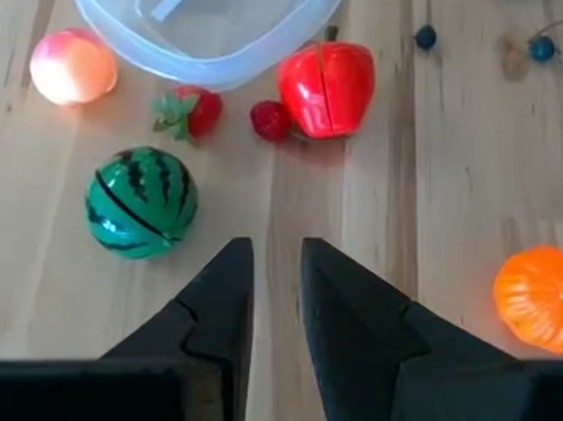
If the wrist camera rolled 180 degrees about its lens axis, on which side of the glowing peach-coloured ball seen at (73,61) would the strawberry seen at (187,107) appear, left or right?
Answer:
left
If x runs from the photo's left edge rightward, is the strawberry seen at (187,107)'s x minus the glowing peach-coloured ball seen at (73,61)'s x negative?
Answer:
no
